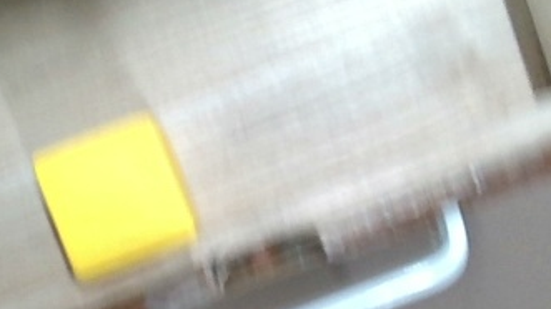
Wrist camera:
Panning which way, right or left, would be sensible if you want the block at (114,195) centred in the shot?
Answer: Left
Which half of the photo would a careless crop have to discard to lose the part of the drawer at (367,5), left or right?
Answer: Right
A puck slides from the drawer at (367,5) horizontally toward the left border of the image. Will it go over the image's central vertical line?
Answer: Yes
